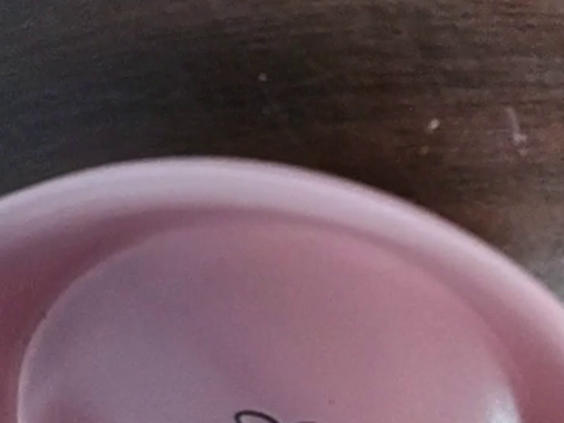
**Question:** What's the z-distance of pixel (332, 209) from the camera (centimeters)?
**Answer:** About 5.2 centimetres.

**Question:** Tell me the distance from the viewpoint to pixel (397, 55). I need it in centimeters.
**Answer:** About 8.6 centimetres.

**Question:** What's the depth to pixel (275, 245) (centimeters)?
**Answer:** About 8.2 centimetres.

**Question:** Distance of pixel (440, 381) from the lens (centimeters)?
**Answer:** About 8.0 centimetres.

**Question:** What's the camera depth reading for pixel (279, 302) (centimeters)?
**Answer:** About 8.3 centimetres.

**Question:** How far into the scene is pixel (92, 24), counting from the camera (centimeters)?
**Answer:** About 9.3 centimetres.

